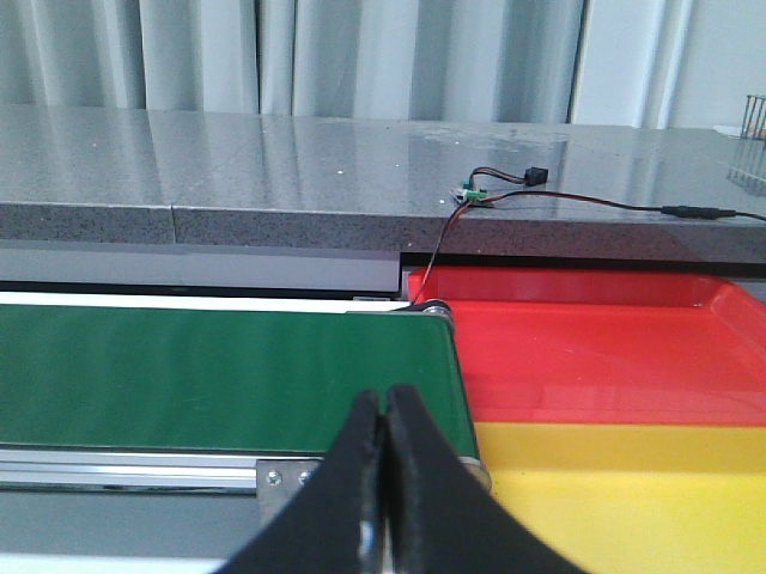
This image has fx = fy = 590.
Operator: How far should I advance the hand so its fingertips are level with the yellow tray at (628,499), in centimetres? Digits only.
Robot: 18.9
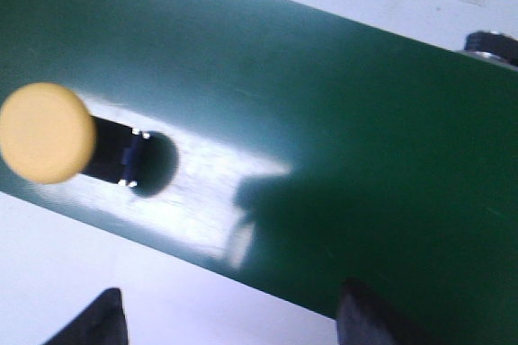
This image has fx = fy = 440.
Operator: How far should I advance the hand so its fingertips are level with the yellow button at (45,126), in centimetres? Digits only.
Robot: 5.8
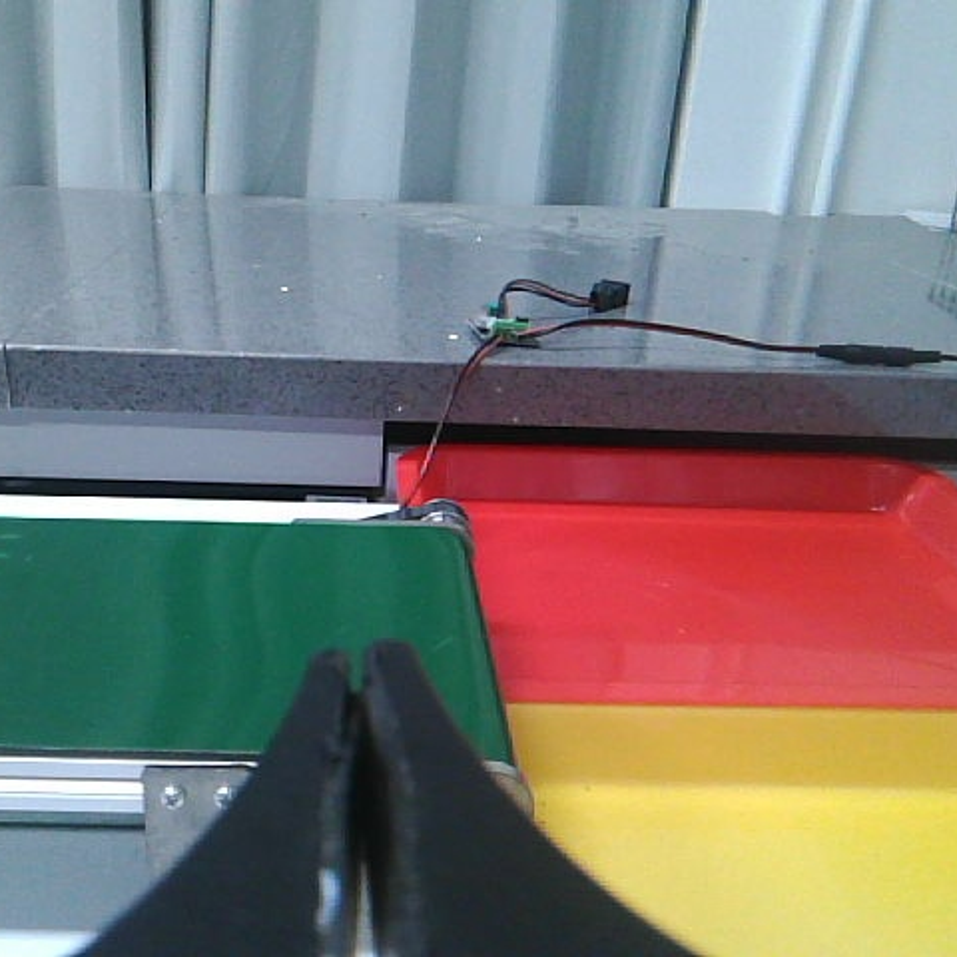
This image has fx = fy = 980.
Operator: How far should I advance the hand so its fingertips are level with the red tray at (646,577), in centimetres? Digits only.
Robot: 37.2
